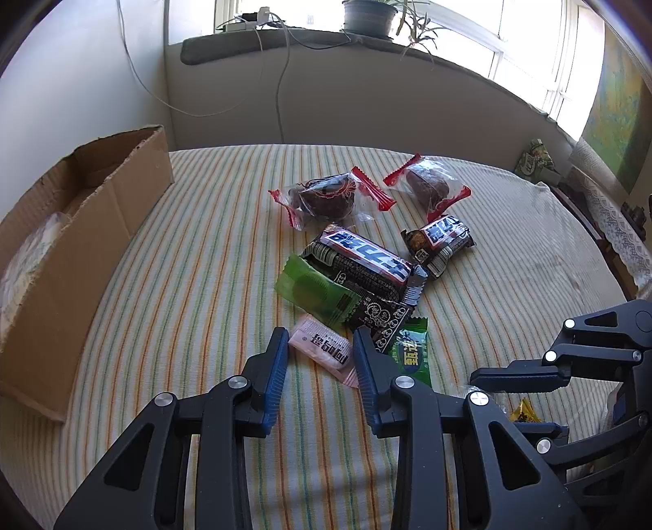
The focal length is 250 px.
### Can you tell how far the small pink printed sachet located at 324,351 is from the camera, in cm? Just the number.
11.6

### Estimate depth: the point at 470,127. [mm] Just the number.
588

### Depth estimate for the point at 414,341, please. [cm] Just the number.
12.1

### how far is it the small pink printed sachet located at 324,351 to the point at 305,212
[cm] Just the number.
10.0

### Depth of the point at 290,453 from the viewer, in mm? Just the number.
87

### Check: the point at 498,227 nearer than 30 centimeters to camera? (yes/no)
Yes

